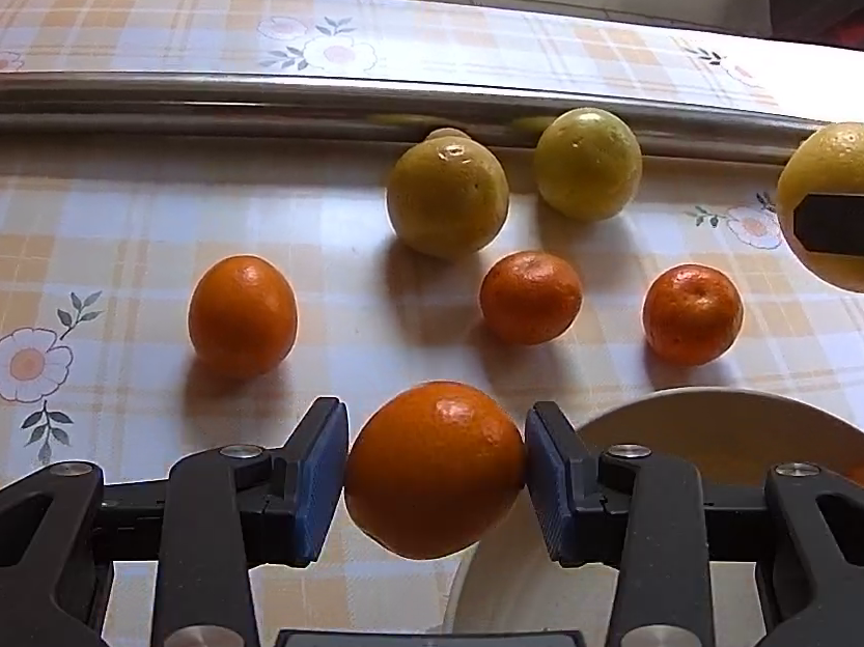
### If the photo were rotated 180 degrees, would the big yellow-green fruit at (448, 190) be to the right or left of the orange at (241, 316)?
left

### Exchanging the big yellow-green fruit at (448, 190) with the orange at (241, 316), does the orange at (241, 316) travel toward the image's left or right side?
right

